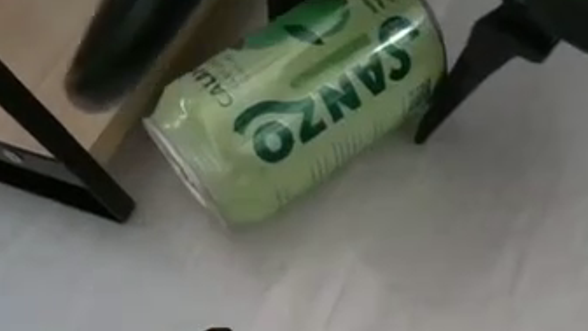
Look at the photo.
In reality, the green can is 0.061 m wide.
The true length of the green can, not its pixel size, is 0.120 m.
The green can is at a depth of 0.215 m.
